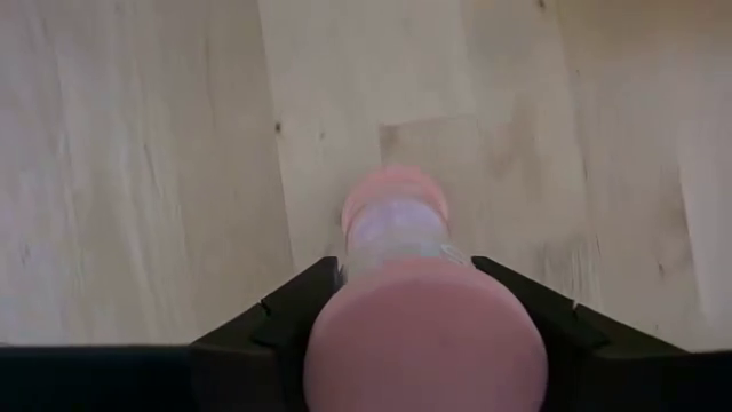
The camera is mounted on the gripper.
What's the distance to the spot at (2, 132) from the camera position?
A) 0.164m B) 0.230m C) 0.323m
A
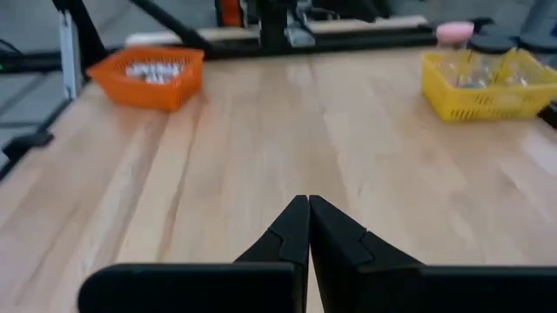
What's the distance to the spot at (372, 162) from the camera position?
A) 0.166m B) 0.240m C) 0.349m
C
